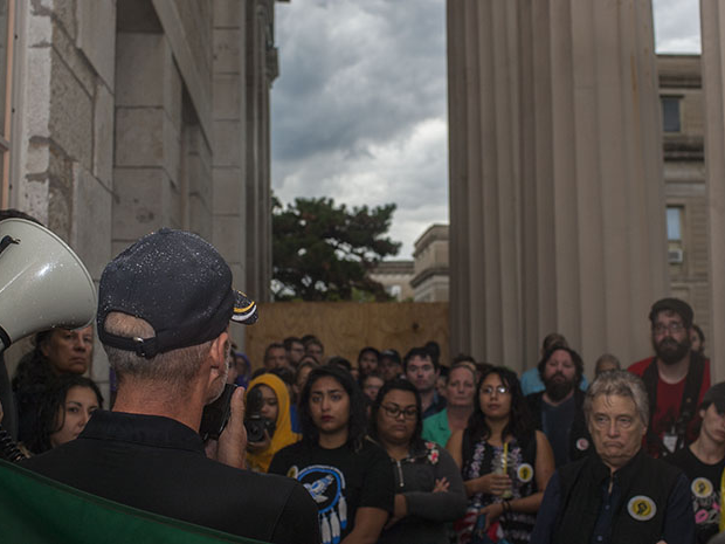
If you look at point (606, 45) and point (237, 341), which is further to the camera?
point (237, 341)

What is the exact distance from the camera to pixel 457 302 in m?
17.7

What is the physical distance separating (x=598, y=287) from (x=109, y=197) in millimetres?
6679

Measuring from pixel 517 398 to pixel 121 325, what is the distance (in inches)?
165

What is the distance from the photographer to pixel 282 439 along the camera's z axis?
18.2 ft

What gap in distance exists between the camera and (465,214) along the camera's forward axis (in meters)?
17.5

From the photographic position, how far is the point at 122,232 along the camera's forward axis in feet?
24.3

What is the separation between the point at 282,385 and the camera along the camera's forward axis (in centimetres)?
584

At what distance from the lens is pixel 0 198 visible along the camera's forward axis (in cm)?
399

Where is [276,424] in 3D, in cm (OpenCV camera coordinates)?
(-57, 101, 567)

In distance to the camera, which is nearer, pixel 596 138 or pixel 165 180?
pixel 165 180

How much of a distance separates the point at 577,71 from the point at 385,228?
130 ft

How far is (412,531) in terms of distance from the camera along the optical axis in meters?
4.58

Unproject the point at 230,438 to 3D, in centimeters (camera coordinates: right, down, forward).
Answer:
(-30, 38, 194)

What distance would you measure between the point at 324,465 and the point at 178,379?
2772 mm

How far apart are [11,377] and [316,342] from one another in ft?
23.3

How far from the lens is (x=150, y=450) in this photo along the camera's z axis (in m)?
1.56

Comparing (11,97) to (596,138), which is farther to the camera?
(596,138)

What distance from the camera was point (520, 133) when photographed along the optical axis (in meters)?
13.2

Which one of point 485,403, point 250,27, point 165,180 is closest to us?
point 485,403

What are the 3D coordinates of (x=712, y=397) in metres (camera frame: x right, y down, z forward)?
(2.04, 0.73, 4.97)

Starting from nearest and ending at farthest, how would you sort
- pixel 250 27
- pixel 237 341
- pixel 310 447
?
pixel 310 447 < pixel 237 341 < pixel 250 27

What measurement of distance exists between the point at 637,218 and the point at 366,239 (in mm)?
38900
